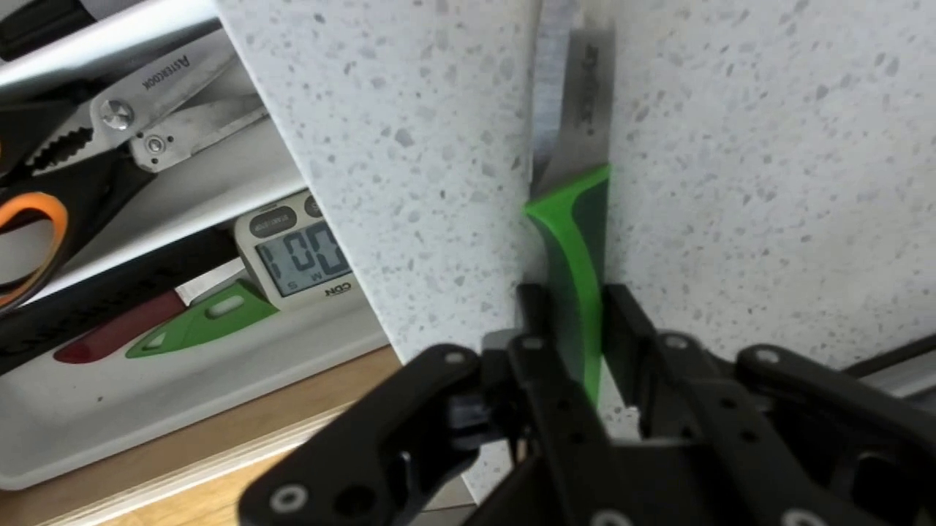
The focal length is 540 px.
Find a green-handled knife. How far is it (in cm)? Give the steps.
Location: (567, 207)
Edges: (530, 197), (606, 201)
Span in the image = √((606 − 530)² + (201 − 197)²) = 76 px
Physical span ≈ 2.2 cm
Depth = focal length × physical span / span in the image = 540 × 2.2 / 76 = 15.6 cm
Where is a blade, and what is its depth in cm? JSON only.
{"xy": [202, 125], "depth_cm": 27.8}
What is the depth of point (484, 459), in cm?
19.1
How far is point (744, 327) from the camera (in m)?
0.180
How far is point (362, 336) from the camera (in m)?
0.298
